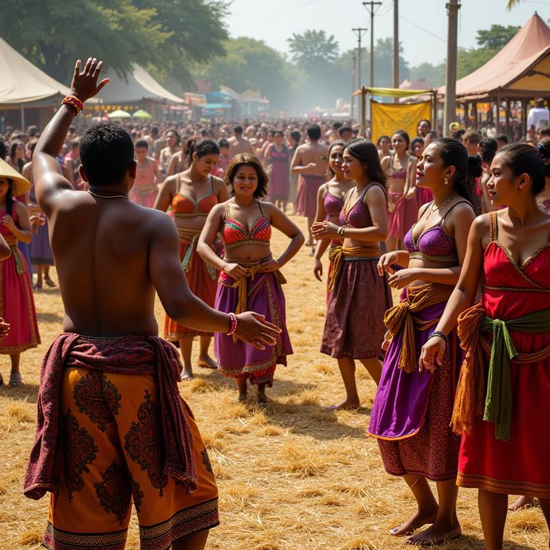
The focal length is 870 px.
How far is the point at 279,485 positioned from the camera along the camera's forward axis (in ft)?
18.2

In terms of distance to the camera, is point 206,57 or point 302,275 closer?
point 302,275

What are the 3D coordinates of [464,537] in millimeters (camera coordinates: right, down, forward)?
(1017, 1405, 4698)

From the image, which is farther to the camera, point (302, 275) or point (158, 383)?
point (302, 275)

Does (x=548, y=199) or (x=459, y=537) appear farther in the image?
(x=548, y=199)

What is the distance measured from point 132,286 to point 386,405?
191cm

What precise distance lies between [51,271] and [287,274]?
4113 millimetres

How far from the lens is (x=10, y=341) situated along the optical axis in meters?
7.50

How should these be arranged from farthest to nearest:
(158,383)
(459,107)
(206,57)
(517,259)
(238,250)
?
(206,57) → (459,107) → (238,250) → (517,259) → (158,383)

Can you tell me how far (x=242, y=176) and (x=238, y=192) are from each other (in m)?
0.13

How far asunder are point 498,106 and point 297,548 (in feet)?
82.8

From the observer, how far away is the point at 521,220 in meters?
3.99

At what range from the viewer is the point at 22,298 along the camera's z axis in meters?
7.54

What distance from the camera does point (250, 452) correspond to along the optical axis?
20.2 ft

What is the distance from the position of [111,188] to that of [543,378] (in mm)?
2091

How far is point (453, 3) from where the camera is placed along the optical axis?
16.7 meters

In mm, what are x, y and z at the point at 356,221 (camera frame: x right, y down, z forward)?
(612, -405, 6575)

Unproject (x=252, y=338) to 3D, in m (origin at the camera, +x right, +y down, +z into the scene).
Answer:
(-0.08, 0.24, 3.30)

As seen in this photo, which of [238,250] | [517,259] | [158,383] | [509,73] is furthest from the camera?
[509,73]

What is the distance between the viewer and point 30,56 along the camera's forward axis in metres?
47.8

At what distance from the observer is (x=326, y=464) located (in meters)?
5.84

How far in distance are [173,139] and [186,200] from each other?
8.75 meters

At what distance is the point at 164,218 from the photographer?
3.27 metres
